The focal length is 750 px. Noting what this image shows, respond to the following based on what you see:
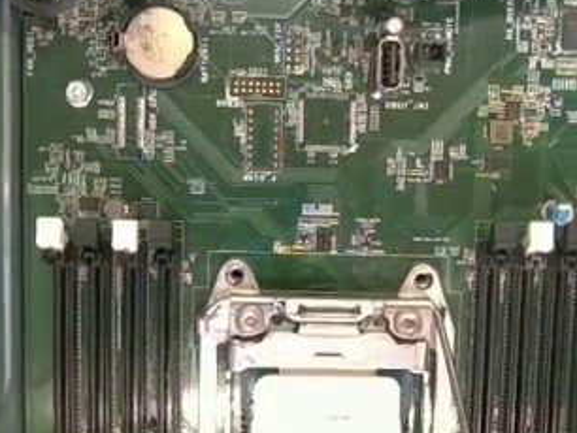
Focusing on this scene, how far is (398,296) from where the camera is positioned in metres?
0.22

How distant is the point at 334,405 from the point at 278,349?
24 millimetres

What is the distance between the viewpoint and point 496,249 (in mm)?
209

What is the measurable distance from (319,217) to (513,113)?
6.6 centimetres

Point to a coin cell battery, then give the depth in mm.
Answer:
(153, 40), 217 mm

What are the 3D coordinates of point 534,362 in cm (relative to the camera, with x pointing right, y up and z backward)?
(7.6, -4.5, -22.6)

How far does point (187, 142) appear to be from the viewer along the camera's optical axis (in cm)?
22.4

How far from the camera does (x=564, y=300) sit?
0.22 meters

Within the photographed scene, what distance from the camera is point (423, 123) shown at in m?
0.22

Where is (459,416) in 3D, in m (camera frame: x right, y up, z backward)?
(0.052, -0.062, -0.225)

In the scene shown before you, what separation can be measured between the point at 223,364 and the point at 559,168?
0.385 ft

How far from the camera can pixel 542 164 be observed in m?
0.22

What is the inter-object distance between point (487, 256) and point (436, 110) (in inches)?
1.83

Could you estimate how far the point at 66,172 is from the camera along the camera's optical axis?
0.736 ft

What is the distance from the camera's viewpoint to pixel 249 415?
222mm
